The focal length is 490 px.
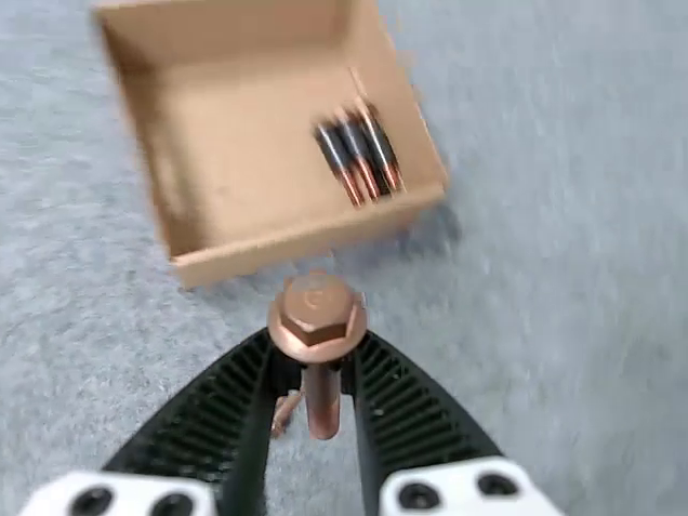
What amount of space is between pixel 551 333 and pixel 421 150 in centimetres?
17.8

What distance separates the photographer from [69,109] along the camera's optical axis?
391mm

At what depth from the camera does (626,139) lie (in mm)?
469

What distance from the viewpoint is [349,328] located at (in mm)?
115

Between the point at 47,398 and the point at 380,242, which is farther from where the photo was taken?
the point at 380,242

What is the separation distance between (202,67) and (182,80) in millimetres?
20

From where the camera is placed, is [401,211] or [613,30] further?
[613,30]

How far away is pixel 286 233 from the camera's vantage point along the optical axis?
0.299 m

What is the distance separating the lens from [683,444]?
38.1 cm

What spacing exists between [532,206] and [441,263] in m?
0.103

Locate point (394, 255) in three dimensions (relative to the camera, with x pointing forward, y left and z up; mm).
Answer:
(392, -40, 2)

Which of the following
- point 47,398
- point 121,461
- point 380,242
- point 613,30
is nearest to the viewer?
point 121,461

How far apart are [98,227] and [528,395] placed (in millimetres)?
343

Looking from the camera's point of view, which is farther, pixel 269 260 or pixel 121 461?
pixel 269 260

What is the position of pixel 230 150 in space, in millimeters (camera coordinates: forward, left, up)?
(399, 93, 88)

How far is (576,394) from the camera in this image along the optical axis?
0.380 m

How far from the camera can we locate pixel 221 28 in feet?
1.188

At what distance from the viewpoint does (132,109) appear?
0.380m

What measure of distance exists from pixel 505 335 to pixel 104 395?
292 mm

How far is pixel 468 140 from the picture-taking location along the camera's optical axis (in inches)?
17.37

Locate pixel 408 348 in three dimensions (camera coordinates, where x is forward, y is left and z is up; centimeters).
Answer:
(36.9, -4.8, -6.8)

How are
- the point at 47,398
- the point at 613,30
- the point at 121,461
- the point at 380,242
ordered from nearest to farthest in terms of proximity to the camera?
the point at 121,461
the point at 47,398
the point at 380,242
the point at 613,30

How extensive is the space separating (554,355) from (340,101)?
10.58 inches
